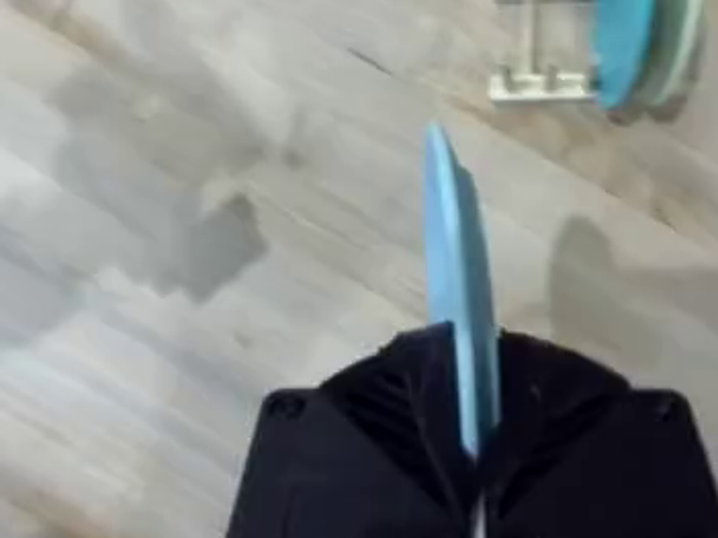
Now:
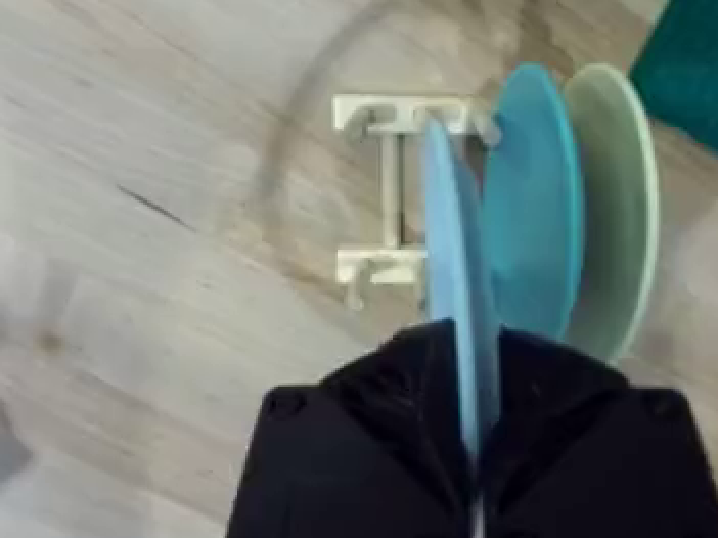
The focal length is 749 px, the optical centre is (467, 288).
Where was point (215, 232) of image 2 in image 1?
[408, 77]
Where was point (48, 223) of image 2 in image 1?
[301, 75]
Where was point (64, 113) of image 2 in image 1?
[320, 3]
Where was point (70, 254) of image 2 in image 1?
[312, 96]
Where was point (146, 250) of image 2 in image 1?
[361, 91]
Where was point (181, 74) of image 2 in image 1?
out of view
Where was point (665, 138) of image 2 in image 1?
out of view
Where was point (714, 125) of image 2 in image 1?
out of view
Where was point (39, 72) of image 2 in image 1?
out of view
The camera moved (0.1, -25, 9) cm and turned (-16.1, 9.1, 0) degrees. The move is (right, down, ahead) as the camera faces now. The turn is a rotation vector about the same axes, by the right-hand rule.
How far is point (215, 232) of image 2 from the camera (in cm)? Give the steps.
Same point in image 1: (408, 77)
Lens distortion: small
Corrected for the turn = (408, 77) rotated by (16.1, -9.1, 0) degrees = (268, -188)
Shift in y = -188 − 232 = -420 px
Pixels from centre = -188 − 288 = -476 px
Depth = (focal length × move down − pixels from centre × move ahead) / shift = (749 × (-25) − (-476) × 9) / (-420) = (-18725 − (-4284)) / (-420) = -14441 / (-420) = 34.4 cm
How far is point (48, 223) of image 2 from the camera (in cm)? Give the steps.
Same point in image 1: (301, 75)
Lens distortion: small
Corrected for the turn = (301, 75) rotated by (16.1, -9.1, 0) degrees = (136, -200)
Shift in y = -200 − 223 = -423 px
Pixels from centre = -200 − 288 = -488 px
Depth = (focal length × move down − pixels from centre × move ahead) / shift = (749 × (-25) − (-488) × 9) / (-423) = (-18725 − (-4392)) / (-423) = -14333 / (-423) = 33.9 cm
